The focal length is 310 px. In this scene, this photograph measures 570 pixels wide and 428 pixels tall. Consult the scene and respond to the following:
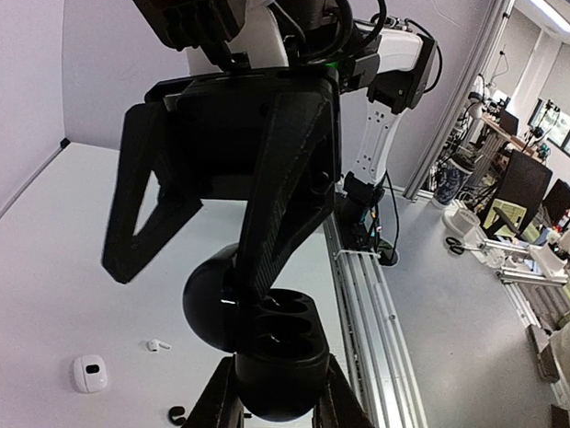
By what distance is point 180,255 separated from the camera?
0.55 m

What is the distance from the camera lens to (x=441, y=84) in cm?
72.5

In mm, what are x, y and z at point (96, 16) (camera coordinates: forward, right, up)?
(553, -453, 476)

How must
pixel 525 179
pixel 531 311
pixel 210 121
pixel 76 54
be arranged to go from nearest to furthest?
pixel 210 121 < pixel 76 54 < pixel 531 311 < pixel 525 179

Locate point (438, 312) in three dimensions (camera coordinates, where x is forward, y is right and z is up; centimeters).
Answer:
(59.4, 33.0, -21.0)

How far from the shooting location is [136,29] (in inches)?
23.41

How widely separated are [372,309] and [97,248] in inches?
20.53

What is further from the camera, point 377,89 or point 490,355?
point 490,355

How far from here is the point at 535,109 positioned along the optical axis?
379.3 cm

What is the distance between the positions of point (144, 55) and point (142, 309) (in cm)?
58.0

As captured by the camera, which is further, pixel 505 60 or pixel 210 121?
pixel 505 60

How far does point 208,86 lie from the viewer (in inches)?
5.35

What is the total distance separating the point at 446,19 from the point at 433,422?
2.834 feet

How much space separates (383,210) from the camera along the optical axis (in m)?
0.84

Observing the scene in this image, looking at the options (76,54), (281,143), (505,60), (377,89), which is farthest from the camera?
(505,60)

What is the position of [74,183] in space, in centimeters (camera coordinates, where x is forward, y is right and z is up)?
(61.0, -48.5, 6.9)

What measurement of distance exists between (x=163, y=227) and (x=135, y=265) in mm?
26

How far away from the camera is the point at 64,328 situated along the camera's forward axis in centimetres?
36.7

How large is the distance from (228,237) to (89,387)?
1.260 ft

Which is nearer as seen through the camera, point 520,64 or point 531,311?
point 531,311

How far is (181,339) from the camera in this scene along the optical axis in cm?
42.4

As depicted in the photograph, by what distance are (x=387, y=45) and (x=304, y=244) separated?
456 millimetres

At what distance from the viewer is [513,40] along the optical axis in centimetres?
325.6
